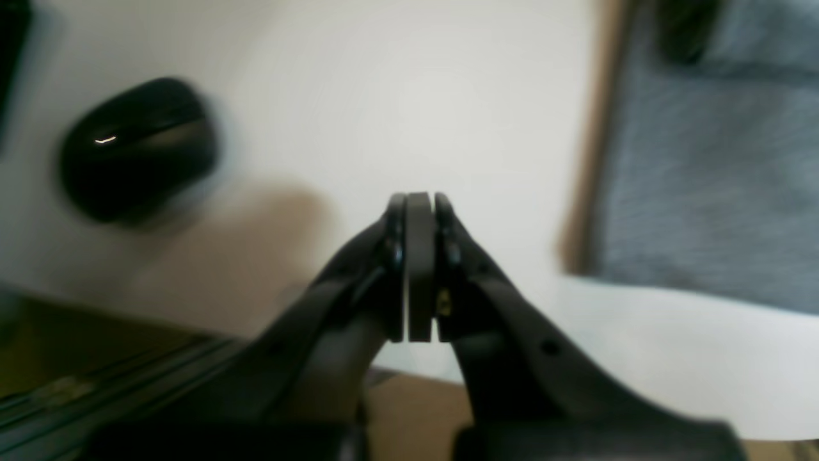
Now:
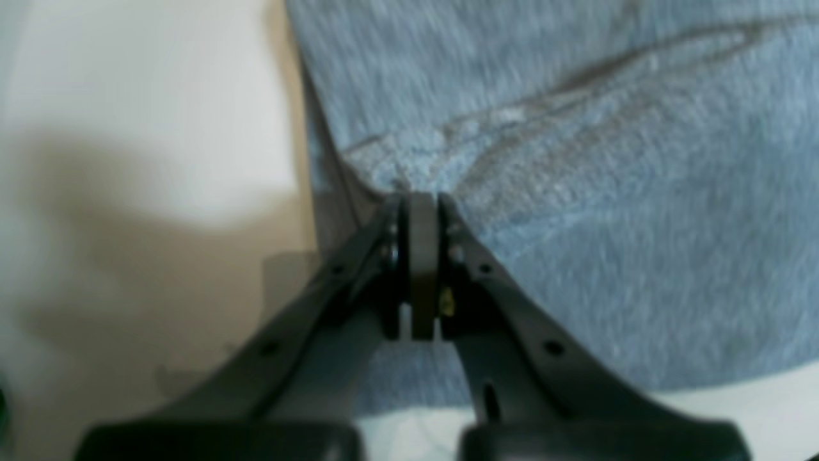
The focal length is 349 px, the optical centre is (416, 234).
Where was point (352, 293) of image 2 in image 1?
on the gripper
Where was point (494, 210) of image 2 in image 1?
out of view
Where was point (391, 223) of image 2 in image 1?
on the gripper
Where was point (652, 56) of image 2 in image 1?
out of view
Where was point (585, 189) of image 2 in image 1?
out of view
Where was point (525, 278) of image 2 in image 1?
out of view
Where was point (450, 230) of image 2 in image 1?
on the gripper
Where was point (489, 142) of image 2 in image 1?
out of view
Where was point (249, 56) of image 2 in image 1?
out of view
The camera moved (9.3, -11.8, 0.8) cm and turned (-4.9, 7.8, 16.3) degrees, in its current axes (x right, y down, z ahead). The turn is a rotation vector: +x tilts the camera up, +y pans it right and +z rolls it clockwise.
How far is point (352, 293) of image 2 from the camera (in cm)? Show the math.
In image 1: it moves with the camera, so can't triangulate
Estimated depth ≈ 8.0 cm
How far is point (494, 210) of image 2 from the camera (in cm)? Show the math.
In image 1: out of view, so can't triangulate
Estimated depth ≈ 12.9 cm
